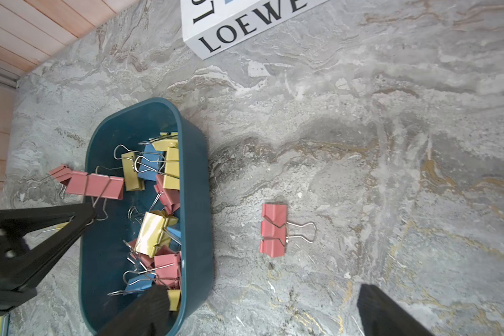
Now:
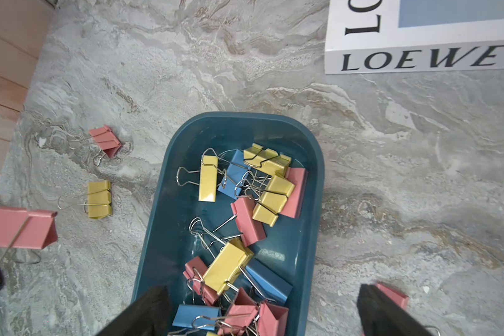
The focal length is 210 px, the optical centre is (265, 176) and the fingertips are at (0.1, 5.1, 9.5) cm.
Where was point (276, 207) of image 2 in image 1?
[176, 172]
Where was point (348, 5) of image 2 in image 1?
[192, 2]
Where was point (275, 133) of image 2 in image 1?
[169, 118]
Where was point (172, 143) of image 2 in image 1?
[89, 150]
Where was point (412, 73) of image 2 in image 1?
[259, 34]
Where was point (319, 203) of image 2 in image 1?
[190, 155]
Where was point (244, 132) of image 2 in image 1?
[145, 124]
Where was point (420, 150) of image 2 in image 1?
[276, 89]
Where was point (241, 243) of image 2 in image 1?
[164, 212]
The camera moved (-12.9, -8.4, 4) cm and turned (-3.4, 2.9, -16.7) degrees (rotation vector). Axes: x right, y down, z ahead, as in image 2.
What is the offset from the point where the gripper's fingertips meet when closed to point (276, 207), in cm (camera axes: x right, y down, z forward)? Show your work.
Match in image 1: (176, 172)
Lens distortion: small
Corrected for the turn = (176, 172) rotated by (3.4, -2.9, 16.7) degrees = (170, 132)
Parallax in x = 170 - 276 = -106 px
Pixels from centre = 170 - 265 = -95 px
Depth = (focal length * move right - pixels from centre * move ahead) / parallax = (210 * (-12.9) - (-95) * 4) / (-106) = (-2709 - (-380)) / (-106) = -2329 / (-106) = 22.0 cm
Right of the camera: about 1.2 cm
Down from the camera: about 3.0 cm
From the fingertips = (right, down, depth) - fingertips = (1.2, 3.0, 22.0) - (0.1, 5.1, 9.5) = (1.1, -2.1, 12.5) cm
Between the fingers? no
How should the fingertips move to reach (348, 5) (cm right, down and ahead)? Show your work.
Match in image 1: (192, 2)
Lens distortion: small
Corrected for the turn = (192, 2) rotated by (3.4, -2.9, 16.7) degrees = (235, -39)
Parallax in x = 235 - 348 = -113 px
Pixels from centre = 235 - 265 = -30 px
Depth = (focal length * move right - pixels from centre * move ahead) / parallax = (210 * (-12.9) - (-30) * 4) / (-113) = (-2709 - (-120)) / (-113) = -2589 / (-113) = 22.9 cm
Right of the camera: about 9.1 cm
Down from the camera: about -17.4 cm
From the fingertips = (right, down, depth) - fingertips = (9.1, -17.4, 22.9) - (0.1, 5.1, 9.5) = (9.0, -22.5, 13.4) cm
Between the fingers? no
